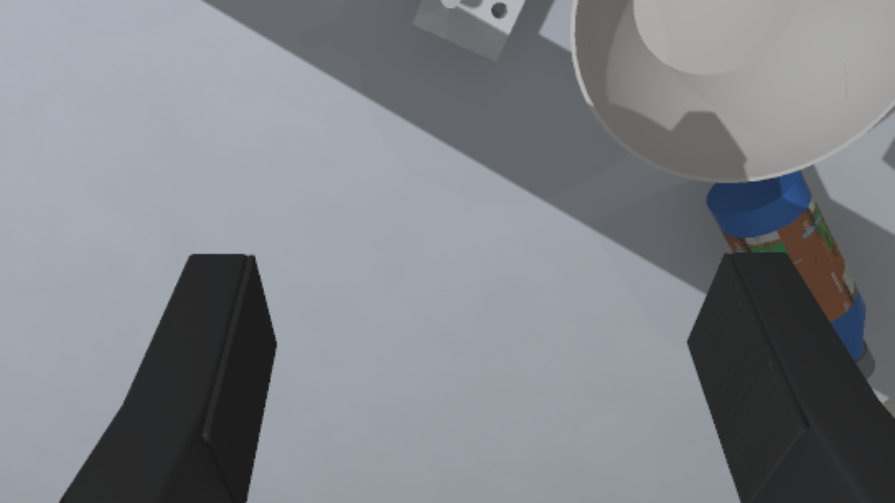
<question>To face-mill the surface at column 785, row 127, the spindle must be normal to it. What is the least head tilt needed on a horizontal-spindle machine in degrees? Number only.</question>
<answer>27</answer>
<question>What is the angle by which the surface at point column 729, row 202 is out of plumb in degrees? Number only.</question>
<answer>0</answer>
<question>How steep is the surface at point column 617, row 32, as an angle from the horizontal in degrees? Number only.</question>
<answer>56</answer>
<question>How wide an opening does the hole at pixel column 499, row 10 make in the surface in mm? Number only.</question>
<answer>7</answer>
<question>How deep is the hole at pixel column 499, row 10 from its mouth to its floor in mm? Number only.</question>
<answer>13</answer>
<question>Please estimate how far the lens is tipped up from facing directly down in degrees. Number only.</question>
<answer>31</answer>
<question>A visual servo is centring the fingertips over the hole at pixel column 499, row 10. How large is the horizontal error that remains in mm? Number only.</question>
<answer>11</answer>
